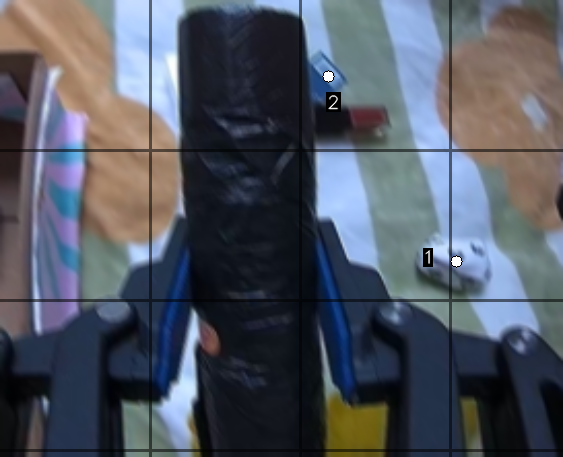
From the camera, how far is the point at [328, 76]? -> The depth of the point at [328, 76] is 14.4 inches.
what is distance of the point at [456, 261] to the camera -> Relative to the camera, the point at [456, 261] sits at a depth of 14.3 inches.
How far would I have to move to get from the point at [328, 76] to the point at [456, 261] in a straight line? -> A straight line from the point at [328, 76] to the point at [456, 261] would be 8.0 inches long.
